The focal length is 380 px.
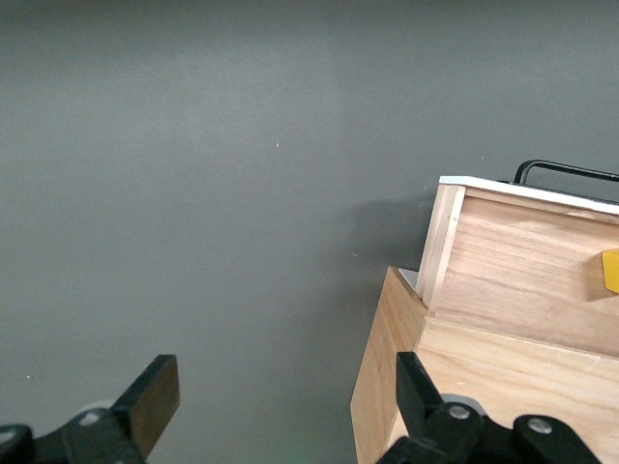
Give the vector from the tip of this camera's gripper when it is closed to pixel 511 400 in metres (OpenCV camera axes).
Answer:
(0.221, 0.113, 0.230)

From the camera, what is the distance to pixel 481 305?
18.58 inches

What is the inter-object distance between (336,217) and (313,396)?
1.019ft

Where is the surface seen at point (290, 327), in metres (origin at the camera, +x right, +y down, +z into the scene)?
(-0.036, 0.149, 0.612)

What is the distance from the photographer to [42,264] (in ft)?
1.958

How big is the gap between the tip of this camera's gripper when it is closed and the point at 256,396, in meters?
0.525

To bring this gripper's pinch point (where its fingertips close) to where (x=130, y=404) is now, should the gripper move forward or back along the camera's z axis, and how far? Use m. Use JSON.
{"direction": "back", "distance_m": 0.050}

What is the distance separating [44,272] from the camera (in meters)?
0.599

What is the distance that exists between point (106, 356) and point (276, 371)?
0.939 feet

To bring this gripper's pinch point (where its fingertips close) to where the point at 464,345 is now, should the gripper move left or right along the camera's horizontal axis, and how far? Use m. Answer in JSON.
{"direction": "right", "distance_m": 0.167}

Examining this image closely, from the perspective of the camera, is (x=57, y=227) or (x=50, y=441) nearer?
(x=50, y=441)

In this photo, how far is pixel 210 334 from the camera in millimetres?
617

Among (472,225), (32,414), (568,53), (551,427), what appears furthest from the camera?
(32,414)

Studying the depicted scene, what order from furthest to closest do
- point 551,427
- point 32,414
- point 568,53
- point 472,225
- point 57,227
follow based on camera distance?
point 32,414
point 57,227
point 568,53
point 472,225
point 551,427

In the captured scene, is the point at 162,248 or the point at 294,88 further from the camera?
the point at 162,248

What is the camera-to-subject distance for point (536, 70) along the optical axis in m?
0.534

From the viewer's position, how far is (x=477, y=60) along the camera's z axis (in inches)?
20.97

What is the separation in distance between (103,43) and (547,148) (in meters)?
0.669

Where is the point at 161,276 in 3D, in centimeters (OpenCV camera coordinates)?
(-24.3, 6.5, 59.9)

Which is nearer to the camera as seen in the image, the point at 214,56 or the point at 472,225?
the point at 472,225

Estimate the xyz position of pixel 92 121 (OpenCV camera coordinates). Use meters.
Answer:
(-0.328, -0.171, 0.554)

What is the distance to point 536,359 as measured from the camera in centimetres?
38.7

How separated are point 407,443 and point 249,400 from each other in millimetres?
614

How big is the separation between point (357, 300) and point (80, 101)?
516mm

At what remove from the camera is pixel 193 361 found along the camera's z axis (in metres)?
0.626

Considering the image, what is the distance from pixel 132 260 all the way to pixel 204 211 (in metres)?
0.143

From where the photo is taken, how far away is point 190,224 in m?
0.582
